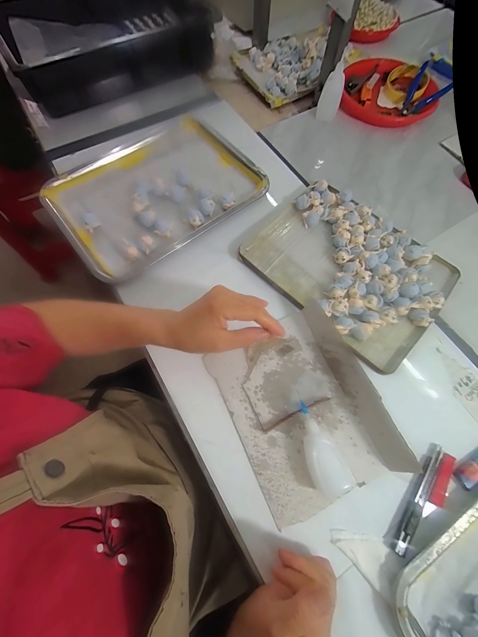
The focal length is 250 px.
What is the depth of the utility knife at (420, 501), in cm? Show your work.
Opposite edges: (439, 445), (396, 554)
Physical size across the line of sight ≈ 14.0 cm
Apparent size = √((439 - 396)² + (554 - 445)²) = 117 px
Depth = focal length × physical size / apparent size = 250 × 14.0 / 117 = 29.9 cm
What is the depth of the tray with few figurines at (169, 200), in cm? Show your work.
Opposite edges: (72, 246), (233, 145)
Physical size across the line of sight ≈ 34.7 cm
Apparent size = √((233 - 72)² + (246 - 145)²) = 190 px
Depth = focal length × physical size / apparent size = 250 × 34.7 / 190 = 45.7 cm
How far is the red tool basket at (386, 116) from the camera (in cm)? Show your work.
Opposite edges: (340, 101), (438, 101)
Physical size across the line of sight ≈ 22.8 cm
Apparent size = 438 - 340 = 98 px
Depth = focal length × physical size / apparent size = 250 × 22.8 / 98 = 58.2 cm
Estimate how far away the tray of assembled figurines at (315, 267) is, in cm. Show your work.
Opposite edges: (270, 214), (425, 331)
Physical size across the line of sight ≈ 31.9 cm
Apparent size = √((425 - 270)² + (331 - 214)²) = 194 px
Depth = focal length × physical size / apparent size = 250 × 31.9 / 194 = 41.1 cm
